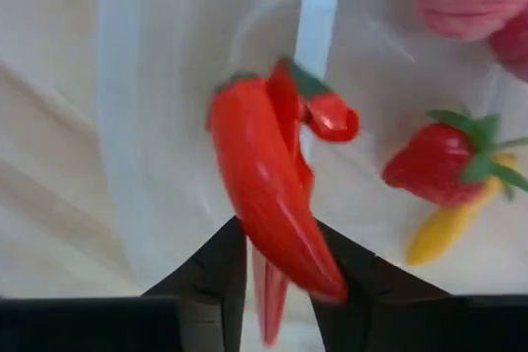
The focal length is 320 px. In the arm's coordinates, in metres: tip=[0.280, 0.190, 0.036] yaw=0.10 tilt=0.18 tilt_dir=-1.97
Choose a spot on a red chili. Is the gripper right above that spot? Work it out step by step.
Red chili: pixel (272, 206)
Spot straight below the gripper: (280, 171)
Offset right in the image ≈ -0.003 m
Offset up in the image ≈ 0.025 m (measured parallel to the ground, though from here the point appears below the landing spot)
Image right, in the arm's axes = (cos(yaw), sin(yaw)) = (cos(0.10), sin(0.10)) = (0.995, 0.100)
Image up, in the arm's axes = (-sin(yaw), cos(yaw)) = (-0.100, 0.995)
Move = offset right × image right + offset up × image up = -0.003 × (0.995, 0.100) + 0.025 × (-0.100, 0.995) = (-0.005, 0.025) m
New position = tip + move = (0.280, 0.190) + (-0.005, 0.025) = (0.275, 0.215) m
Distance to move = √((-0.005)² + 0.025²) = 0.025 m
Lined up (within 0.02 m)? 0.025 ≥ 0.02, so no
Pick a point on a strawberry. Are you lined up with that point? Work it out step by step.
Strawberry: pixel (438, 166)
Spot straight below the gripper: (280, 171)
Offset right in the image ≈ 0.055 m
Offset up in the image ≈ 0.018 m
Image right, in the arm's axes = (cos(yaw), sin(yaw)) = (cos(0.10), sin(0.10)) = (0.995, 0.100)
Image up, in the arm's axes = (-sin(yaw), cos(yaw)) = (-0.100, 0.995)
Move = offset right × image right + offset up × image up = 0.055 × (0.995, 0.100) + 0.018 × (-0.100, 0.995) = (0.053, 0.023) m
New position = tip + move = (0.280, 0.190) + (0.053, 0.023) = (0.333, 0.213) m
Distance to move = √(0.053² + 0.023²) = 0.058 m
Lined up (within 0.02 m)? 0.058 ≥ 0.02, so no
